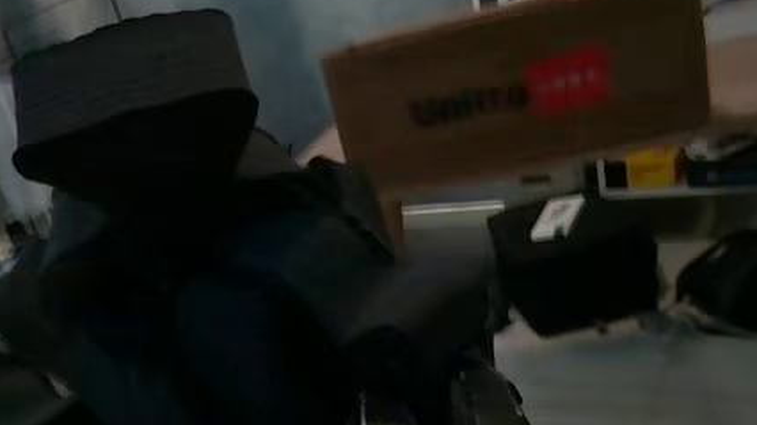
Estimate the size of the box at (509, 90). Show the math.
Real span: about 46.0 cm
Endpoints: (341, 132), (705, 43)
Span in pixels = sqrt((705 - 341)^2 + (132 - 43)^2) = 375 px
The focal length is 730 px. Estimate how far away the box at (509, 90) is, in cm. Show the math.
Depth = focal length * real span / span in pixels = 730 * 46.0 / 375 = 89.5 cm
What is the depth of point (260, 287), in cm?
11.9
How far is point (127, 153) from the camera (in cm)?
12.2
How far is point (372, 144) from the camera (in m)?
0.96
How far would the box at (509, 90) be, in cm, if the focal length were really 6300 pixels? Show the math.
Depth = focal length * real span / span in pixels = 6300 * 46.0 / 375 = 772.8 cm
